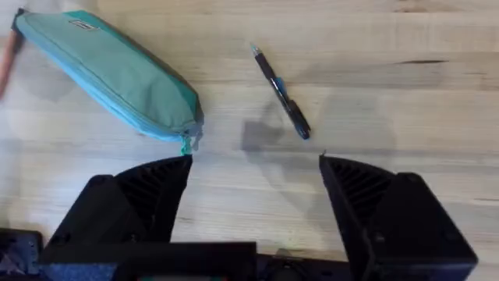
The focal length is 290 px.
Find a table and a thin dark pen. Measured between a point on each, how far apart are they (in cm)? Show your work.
Table: at (405, 70), depth ≈ 35.9 cm
Thin dark pen: at (281, 92), depth ≈ 37.4 cm
Offset across the image ≈ 15.8 cm
Depth offset = 37.4 − 35.9 = 1.5 cm
Distance = √(offset across the image² + depth offset²) = √(15.8² + 1.5²) = 15.9 cm
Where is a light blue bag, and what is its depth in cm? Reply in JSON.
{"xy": [109, 74], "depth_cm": 31.7}
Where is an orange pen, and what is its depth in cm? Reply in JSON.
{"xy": [11, 48], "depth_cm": 41.6}
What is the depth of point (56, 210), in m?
0.454
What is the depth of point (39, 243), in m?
0.459
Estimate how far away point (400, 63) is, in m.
0.359
